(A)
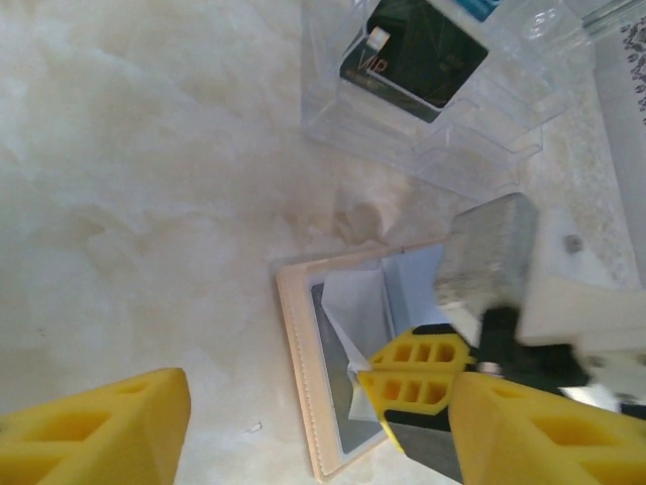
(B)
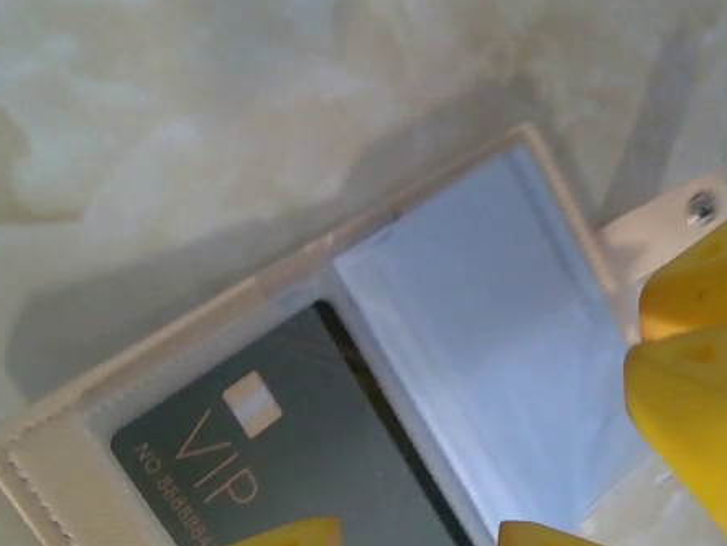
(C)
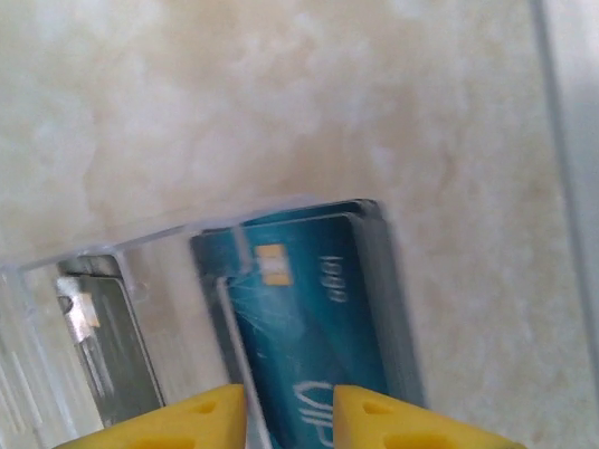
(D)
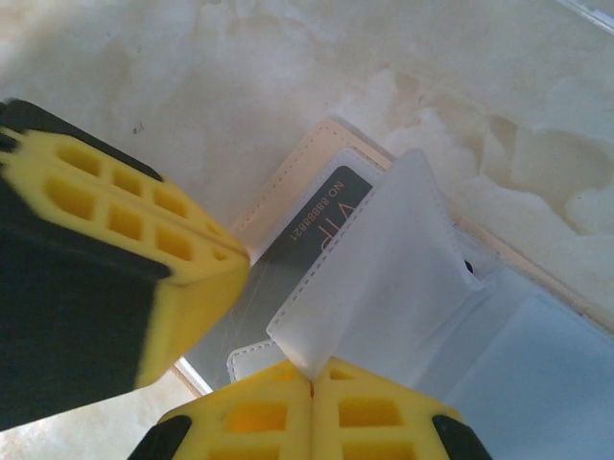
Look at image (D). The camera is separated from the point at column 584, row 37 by 122 millimetres.
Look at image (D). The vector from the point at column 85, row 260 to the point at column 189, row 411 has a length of 32 millimetres.
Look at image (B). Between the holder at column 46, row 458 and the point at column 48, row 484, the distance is 5 millimetres.
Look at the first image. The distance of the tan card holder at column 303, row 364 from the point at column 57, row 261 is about 117 millimetres.
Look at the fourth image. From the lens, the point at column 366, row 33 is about 142 millimetres away.
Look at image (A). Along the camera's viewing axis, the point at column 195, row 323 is 169 millimetres out.
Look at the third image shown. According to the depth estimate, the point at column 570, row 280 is 351 millimetres from the camera.
